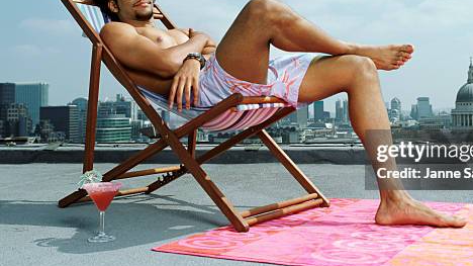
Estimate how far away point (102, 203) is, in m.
2.082
